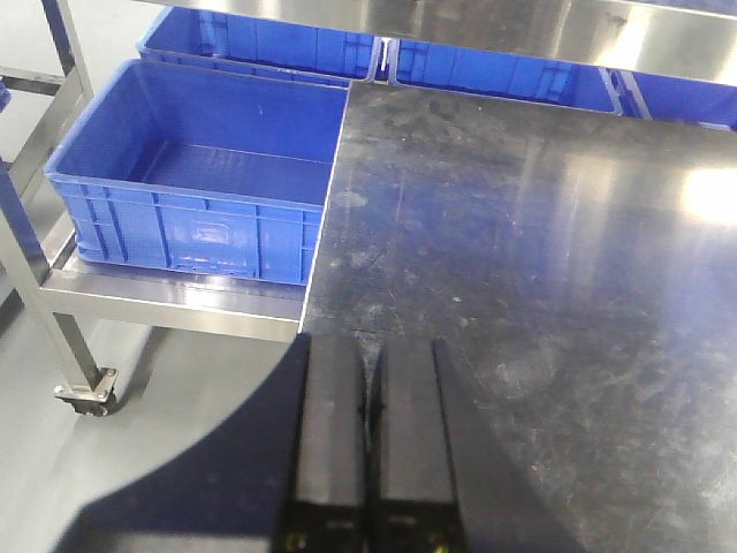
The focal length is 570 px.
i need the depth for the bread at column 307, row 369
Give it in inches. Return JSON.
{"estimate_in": null}
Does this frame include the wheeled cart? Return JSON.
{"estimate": true}
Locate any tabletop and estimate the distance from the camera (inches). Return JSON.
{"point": [553, 230], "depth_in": 16.1}
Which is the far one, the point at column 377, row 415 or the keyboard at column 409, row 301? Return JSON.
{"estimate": null}
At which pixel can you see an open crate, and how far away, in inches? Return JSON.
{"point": [197, 196], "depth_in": 29.8}
